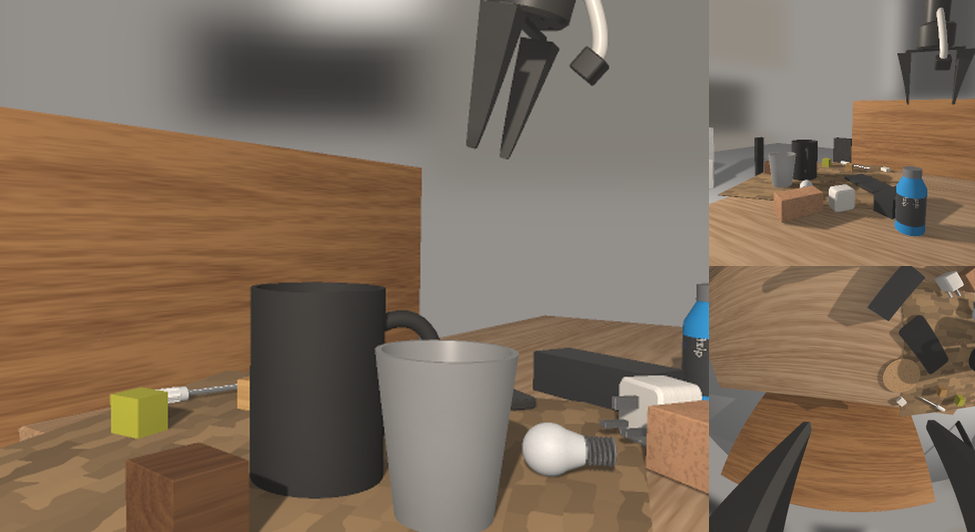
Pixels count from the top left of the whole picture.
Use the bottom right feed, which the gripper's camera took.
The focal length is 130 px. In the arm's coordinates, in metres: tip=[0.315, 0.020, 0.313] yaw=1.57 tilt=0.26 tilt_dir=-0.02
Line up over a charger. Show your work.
Charger: at (946, 287)
Where the gripper would land: (862, 345)
Error right in the picture ~ 0.160 m
Error up in the picture ~ 0.155 m
Picture right, in the arm's axes = (cos(yaw), sin(yaw)) = (cos(1.57), sin(1.57)) = (0.001, 1.000)
Picture up, in the arm's axes = (-sin(yaw), cos(yaw)) = (-1.000, 0.001)
Move = error right * picture right + error up * picture up = 0.160 * (0.001, 1.000) + 0.155 * (-1.000, 0.001) = (-0.155, 0.160) m
Target = tip + move = (0.315, 0.020) + (-0.155, 0.160) = (0.160, 0.180) m
Length of the move = sqrt((-0.155)**2 + 0.160**2) = 0.223 m
Already lined up (within 0.02 m)? 0.223 >= 0.02, so no
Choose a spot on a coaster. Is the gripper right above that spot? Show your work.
Coaster: at (901, 375)
Where the gripper would land: (862, 345)
Error right in the picture ~ 0.095 m
Error up in the picture ~ -0.070 m
Picture right, in the arm's axes = (cos(yaw), sin(yaw)) = (cos(1.57), sin(1.57)) = (0.001, 1.000)
Picture up, in the arm's axes = (-sin(yaw), cos(yaw)) = (-1.000, 0.001)
Move = error right * picture right + error up * picture up = 0.095 * (0.001, 1.000) + (-0.070) * (-1.000, 0.001) = (0.070, 0.095) m
Target = tip + move = (0.315, 0.020) + (0.070, 0.095) = (0.385, 0.115) m
Length of the move = sqrt(0.070**2 + 0.095**2) = 0.118 m
Lined up (within 0.02 m)? 0.118 >= 0.02, so no
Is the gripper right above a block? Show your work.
Block: at (896, 291)
Where the gripper would land: (862, 345)
Error right in the picture ~ 0.056 m
Error up in the picture ~ 0.118 m
Picture right, in the arm's axes = (cos(yaw), sin(yaw)) = (cos(1.57), sin(1.57)) = (0.001, 1.000)
Picture up, in the arm's axes = (-sin(yaw), cos(yaw)) = (-1.000, 0.001)
Move = error right * picture right + error up * picture up = 0.056 * (0.001, 1.000) + 0.118 * (-1.000, 0.001) = (-0.118, 0.056) m
Target = tip + move = (0.315, 0.020) + (-0.118, 0.056) = (0.197, 0.076) m
Length of the move = sqrt((-0.118)**2 + 0.056**2) = 0.131 m
Lined up (within 0.02 m)? 0.131 >= 0.02, so no
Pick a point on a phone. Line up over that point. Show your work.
Phone: at (924, 344)
Where the gripper would land: (862, 345)
Error right in the picture ~ 0.139 m
Error up in the picture ~ 0.016 m
Picture right, in the arm's axes = (cos(yaw), sin(yaw)) = (cos(1.57), sin(1.57)) = (0.001, 1.000)
Picture up, in the arm's axes = (-sin(yaw), cos(yaw)) = (-1.000, 0.001)
Move = error right * picture right + error up * picture up = 0.139 * (0.001, 1.000) + 0.016 * (-1.000, 0.001) = (-0.016, 0.139) m
Target = tip + move = (0.315, 0.020) + (-0.016, 0.139) = (0.299, 0.159) m
Length of the move = sqrt((-0.016)**2 + 0.139**2) = 0.140 m
Already lined up (within 0.02 m)? 0.140 >= 0.02, so no
